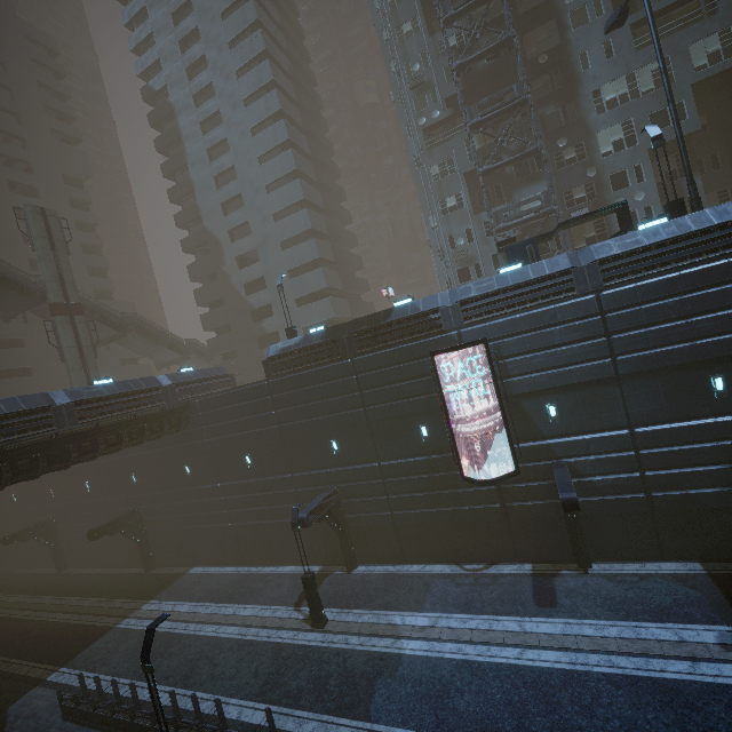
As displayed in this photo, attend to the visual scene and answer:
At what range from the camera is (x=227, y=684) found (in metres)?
15.3

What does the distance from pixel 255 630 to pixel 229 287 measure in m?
32.9

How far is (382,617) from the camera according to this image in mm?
16875

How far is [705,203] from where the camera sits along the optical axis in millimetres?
25859

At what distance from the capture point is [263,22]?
36688 mm

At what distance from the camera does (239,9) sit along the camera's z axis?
36.4 meters

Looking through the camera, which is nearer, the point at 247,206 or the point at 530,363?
the point at 530,363

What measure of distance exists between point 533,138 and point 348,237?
2263cm

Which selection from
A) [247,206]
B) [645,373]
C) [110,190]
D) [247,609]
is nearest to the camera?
[645,373]

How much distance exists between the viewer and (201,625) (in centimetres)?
1986

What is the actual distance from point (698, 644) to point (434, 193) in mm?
31128

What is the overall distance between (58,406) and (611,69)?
133 feet

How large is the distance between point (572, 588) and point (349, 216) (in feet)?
141

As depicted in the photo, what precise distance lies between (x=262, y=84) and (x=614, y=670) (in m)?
48.6

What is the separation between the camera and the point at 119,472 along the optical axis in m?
29.4

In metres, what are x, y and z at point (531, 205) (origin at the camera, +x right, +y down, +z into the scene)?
(12.38, -12.03, 27.41)

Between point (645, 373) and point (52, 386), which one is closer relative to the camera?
point (645, 373)

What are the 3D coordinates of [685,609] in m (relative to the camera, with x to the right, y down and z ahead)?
(11.61, 8.83, 13.30)

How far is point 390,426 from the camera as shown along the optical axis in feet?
65.8

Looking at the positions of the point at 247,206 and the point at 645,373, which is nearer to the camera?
the point at 645,373

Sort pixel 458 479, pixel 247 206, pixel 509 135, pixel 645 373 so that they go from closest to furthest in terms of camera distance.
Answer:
pixel 645 373
pixel 458 479
pixel 509 135
pixel 247 206

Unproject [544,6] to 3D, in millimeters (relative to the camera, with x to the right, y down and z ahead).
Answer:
(13159, -26444, 26906)

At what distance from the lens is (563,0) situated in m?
26.5
